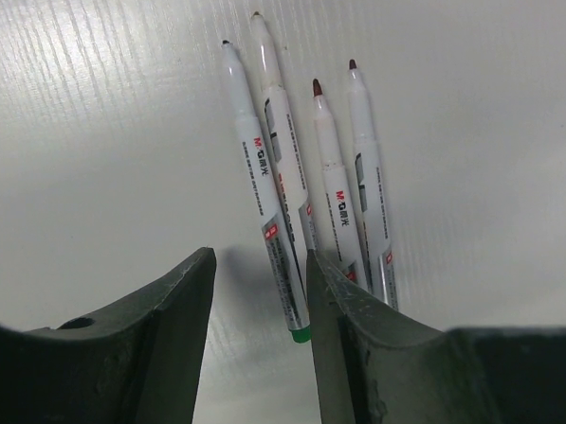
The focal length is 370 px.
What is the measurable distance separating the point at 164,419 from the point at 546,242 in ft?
0.57

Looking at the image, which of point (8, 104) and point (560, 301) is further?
point (560, 301)

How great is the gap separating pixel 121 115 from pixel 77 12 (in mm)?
41

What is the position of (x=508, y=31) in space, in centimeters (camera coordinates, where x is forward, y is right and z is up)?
(15.3, 9.2, 7.4)

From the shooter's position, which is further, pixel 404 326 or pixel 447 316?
pixel 447 316

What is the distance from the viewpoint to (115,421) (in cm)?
6.3

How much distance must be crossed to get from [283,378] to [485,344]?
0.16 meters

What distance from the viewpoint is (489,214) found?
0.547 feet

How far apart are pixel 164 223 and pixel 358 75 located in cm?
10.1

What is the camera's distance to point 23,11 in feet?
0.45

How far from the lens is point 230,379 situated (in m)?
0.17

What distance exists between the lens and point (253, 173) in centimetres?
15.2

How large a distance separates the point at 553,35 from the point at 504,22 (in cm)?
2.2

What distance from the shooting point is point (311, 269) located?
0.462 feet

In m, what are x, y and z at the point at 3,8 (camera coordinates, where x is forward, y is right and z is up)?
(0.138, -0.106, 0.078)

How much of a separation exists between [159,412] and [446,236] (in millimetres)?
136

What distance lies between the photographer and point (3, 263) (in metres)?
0.15

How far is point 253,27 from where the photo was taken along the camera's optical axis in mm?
143

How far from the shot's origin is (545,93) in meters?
0.16

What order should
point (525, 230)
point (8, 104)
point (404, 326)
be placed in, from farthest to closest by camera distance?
point (525, 230) > point (8, 104) > point (404, 326)

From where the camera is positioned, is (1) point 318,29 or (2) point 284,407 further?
(2) point 284,407

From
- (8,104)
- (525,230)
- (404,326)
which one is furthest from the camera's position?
(525,230)

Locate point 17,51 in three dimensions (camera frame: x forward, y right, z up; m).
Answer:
(0.141, -0.103, 0.063)
